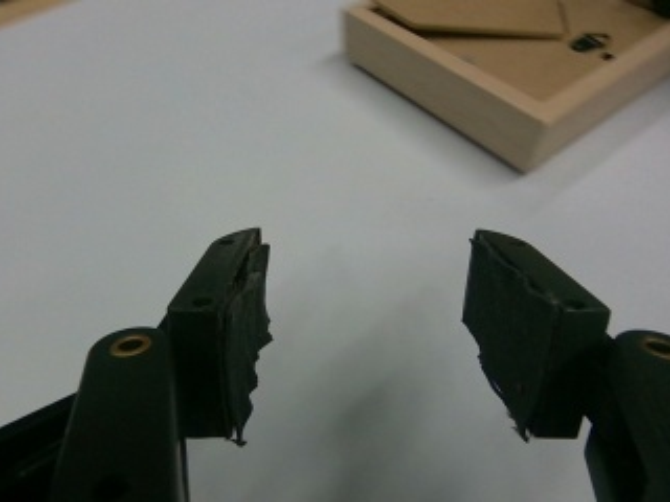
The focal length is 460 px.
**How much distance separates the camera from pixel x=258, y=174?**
Looks like 7.8 in.

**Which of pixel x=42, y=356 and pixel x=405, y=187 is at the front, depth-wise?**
Pixel x=42, y=356 is closer to the camera.

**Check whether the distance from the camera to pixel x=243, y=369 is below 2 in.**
nope

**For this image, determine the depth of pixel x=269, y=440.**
About 5.2 in from the camera.

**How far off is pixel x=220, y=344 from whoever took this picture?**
The camera is 2.9 in from pixel x=220, y=344.

